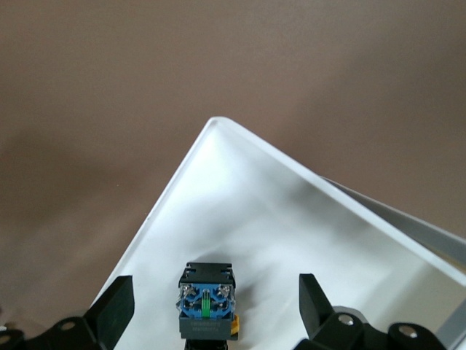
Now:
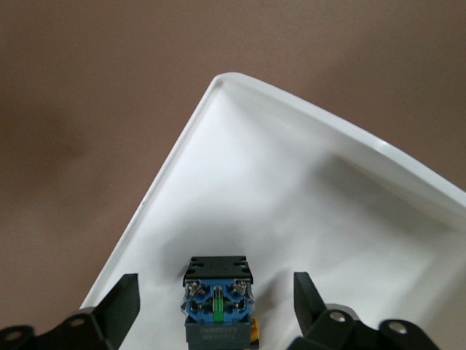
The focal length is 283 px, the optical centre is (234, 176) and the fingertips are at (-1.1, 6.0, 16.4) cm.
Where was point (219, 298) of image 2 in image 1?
[206, 298]
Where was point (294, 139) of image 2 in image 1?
[275, 170]
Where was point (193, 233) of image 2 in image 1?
[188, 243]
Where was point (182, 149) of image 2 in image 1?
[182, 175]
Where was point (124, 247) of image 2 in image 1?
[132, 252]
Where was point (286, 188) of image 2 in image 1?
[267, 209]
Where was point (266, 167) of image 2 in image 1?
[251, 191]
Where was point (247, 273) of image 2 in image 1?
[231, 279]
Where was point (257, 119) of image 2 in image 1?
[245, 152]
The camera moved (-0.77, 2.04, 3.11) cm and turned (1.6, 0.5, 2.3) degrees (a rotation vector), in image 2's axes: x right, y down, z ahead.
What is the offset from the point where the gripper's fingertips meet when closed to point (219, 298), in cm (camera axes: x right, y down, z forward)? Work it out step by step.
In image 1: (206, 298)
Lens distortion: small, but the shift is too small to rely on once the turn is undone
Estimated depth: about 14.0 cm
Right of the camera = (x - centre x) * depth / focal length = (219 - 234) * 14.0 / 283 = -0.7 cm
Down from the camera = (y - centre y) * depth / focal length = (298 - 176) * 14.0 / 283 = 6.0 cm
From the fingertips = (right, down, depth) - fingertips = (-0.7, 6.0, 14.0) - (-1.1, 6.0, 16.4) = (0.4, 0.0, -2.4) cm
Would the fingertips close on that exact spot? yes
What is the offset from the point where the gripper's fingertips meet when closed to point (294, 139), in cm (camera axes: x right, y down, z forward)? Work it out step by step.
In image 1: (275, 170)
Lens distortion: small
With the camera's turn undone = (275, 170) rotated by (-1.6, -0.5, -2.3) degrees = (272, 176)
Disparity in y = 176 - 139 = 37 px
Pixels from centre = 176 - 176 = 0 px
Depth = (focal length * move down - pixels from centre * move ahead) / disparity = (283 * 2.04 - 0 * 3.11) / 37 = (577.32 - 0) / 37 = 577.32 / 37 = 15.6 cm
Right of the camera = (x - centre x) * depth / focal length = (294 - 234) * 15.6 / 283 = 3.3 cm
Down from the camera = (y - centre y) * depth / focal length = (139 - 176) * 15.6 / 283 = -2.0 cm
From the fingertips = (right, down, depth) - fingertips = (3.3, -2.0, 15.6) - (-1.1, 6.0, 16.4) = (4.4, -8.0, -0.8) cm
Would the fingertips close on that exact spot? no
